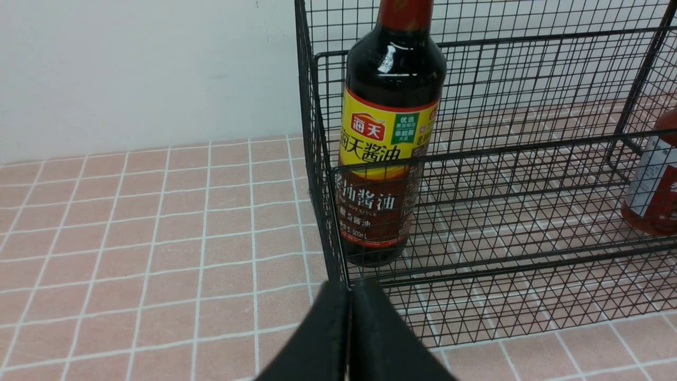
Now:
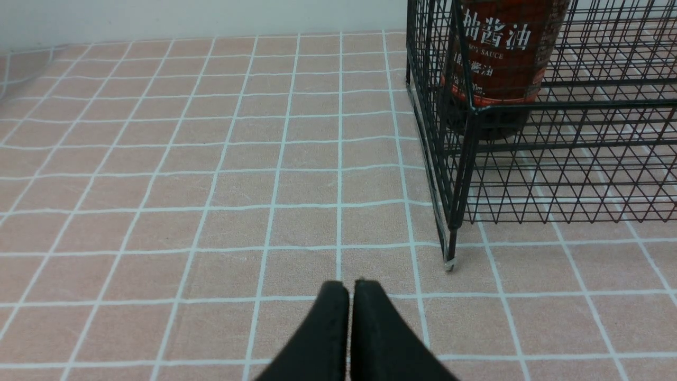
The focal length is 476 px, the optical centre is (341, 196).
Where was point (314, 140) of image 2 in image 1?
[230, 262]
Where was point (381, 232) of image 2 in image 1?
hidden
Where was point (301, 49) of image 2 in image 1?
[212, 160]
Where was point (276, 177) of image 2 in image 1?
[196, 308]
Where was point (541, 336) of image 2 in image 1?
out of view
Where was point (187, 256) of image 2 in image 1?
out of view
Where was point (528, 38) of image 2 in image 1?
[393, 202]
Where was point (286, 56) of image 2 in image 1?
[199, 169]
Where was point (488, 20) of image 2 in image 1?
[361, 191]
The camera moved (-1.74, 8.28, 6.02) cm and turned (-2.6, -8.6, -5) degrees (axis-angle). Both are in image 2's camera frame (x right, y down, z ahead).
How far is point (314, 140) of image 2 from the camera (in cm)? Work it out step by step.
Match in image 1: (230, 262)
Lens distortion: small
With the camera's turn undone = (230, 262) rotated by (2.6, 8.6, 5) degrees = (299, 232)
Shift in y = 232 - 140 = 92 px
Pixels from centre = 232 - 196 = 36 px
Depth = (focal length * move down - pixels from centre * move ahead) / shift = (476 * 8.28 - 36 * 6.02) / 92 = (3941.28 - 216.72) / 92 = 3724.56 / 92 = 40.5 cm
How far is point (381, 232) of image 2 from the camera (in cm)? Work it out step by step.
Match in image 1: hidden, so can't triangulate
Estimated depth ~ 32.3 cm
